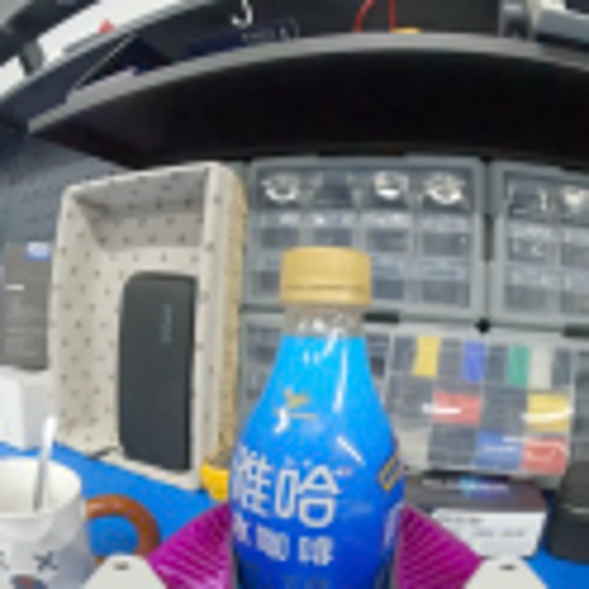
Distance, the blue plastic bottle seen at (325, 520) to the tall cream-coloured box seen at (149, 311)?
38 cm
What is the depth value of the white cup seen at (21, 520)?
15 cm
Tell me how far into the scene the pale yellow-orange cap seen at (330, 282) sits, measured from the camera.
10 cm
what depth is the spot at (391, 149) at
58 cm
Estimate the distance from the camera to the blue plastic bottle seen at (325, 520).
9 cm
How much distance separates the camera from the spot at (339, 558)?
9 cm
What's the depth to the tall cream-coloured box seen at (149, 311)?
43 cm
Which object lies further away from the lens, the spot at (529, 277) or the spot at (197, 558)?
the spot at (529, 277)
